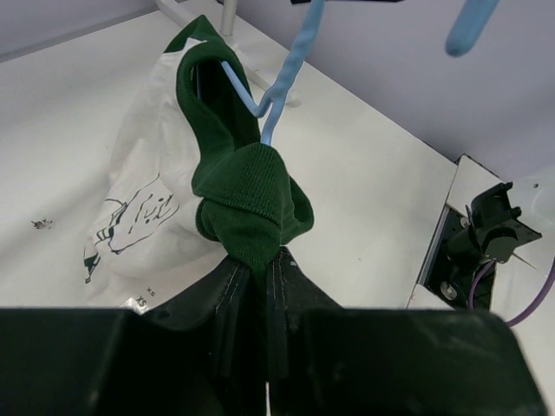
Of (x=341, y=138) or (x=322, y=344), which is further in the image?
(x=341, y=138)

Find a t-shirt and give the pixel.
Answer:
(147, 174)

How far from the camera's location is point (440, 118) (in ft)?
2.402

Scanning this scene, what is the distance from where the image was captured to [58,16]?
57.0cm

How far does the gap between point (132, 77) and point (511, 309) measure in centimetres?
74.0

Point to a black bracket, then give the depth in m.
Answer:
(490, 230), 0.465 m

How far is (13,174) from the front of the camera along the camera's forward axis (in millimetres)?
415

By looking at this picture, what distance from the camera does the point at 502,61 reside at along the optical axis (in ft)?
2.008

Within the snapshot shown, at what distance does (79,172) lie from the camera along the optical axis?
1.457 feet

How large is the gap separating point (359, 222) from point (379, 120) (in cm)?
29.1

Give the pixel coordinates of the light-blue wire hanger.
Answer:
(282, 83)

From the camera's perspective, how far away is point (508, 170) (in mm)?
728

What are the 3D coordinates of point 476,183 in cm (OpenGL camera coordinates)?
(42.5, 6.3, -70.6)

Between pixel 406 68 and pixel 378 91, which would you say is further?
pixel 378 91

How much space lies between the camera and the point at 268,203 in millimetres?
122

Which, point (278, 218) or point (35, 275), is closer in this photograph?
point (278, 218)

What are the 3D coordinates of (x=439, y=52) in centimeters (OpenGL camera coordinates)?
(32.2, 31.4, -65.4)

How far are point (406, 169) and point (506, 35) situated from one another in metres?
0.279

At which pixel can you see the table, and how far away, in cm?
(364, 165), 63.1 cm

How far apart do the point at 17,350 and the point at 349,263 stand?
1.609ft

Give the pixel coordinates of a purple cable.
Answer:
(532, 308)

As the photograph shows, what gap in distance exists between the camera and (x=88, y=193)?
43.2 centimetres
